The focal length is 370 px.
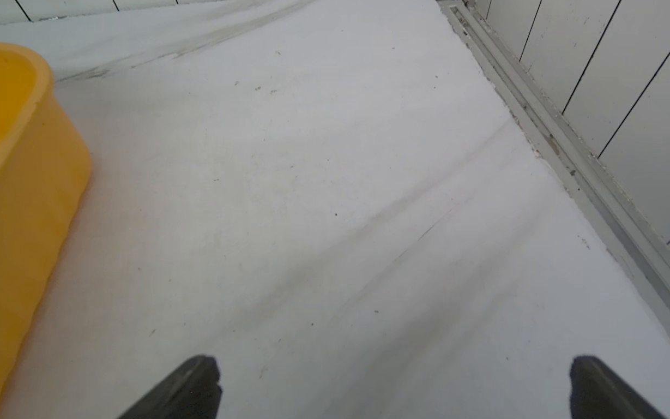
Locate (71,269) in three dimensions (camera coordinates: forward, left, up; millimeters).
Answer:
(224, 137, -28)

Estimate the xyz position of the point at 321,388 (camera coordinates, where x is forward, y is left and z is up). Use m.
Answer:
(0.181, 0.004, -0.075)

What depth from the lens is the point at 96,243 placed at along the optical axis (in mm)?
231

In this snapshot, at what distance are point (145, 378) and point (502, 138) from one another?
9.61 inches

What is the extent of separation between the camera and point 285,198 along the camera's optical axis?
0.780ft

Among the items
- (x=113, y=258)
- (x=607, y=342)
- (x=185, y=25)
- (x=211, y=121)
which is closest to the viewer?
(x=607, y=342)

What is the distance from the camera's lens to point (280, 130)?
0.886ft

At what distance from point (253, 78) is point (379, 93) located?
10.4 centimetres

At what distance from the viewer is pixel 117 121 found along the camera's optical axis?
0.287 meters

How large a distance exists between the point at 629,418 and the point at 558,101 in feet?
1.127

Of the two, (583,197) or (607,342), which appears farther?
(583,197)

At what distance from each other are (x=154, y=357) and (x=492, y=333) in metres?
0.163

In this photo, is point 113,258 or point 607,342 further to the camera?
point 113,258

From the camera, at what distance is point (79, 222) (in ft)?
0.786

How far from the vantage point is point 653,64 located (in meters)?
0.238

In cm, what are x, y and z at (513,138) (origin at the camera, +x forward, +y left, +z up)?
(24.8, -13.1, 4.8)

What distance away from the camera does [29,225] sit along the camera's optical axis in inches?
7.84

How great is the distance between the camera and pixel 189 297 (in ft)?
0.685

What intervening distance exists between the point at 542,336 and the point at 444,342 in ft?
0.169

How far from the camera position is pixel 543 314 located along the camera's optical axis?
0.186m

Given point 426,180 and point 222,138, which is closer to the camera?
point 426,180

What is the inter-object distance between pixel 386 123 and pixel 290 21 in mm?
155

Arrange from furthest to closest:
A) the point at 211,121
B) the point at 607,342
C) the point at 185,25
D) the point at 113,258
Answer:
1. the point at 185,25
2. the point at 211,121
3. the point at 113,258
4. the point at 607,342
